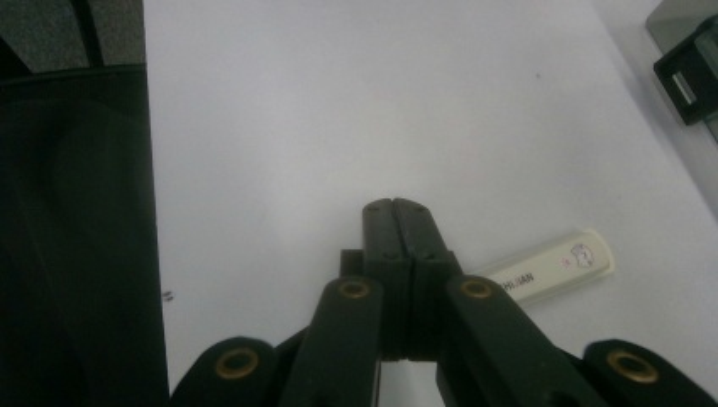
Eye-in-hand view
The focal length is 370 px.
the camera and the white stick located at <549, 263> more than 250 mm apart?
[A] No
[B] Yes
A
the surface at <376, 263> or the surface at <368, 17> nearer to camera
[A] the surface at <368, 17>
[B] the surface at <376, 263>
B
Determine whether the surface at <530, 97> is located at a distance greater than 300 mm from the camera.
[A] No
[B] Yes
A
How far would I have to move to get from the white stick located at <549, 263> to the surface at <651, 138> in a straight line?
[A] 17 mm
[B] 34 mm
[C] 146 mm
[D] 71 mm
D
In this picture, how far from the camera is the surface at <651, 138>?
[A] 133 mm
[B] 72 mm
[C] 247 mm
A
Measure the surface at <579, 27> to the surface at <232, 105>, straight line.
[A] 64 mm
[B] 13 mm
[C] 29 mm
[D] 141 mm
D
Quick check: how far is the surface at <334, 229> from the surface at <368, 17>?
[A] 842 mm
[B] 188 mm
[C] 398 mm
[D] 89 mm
D
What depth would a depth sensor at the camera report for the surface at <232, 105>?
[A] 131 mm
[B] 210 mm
A
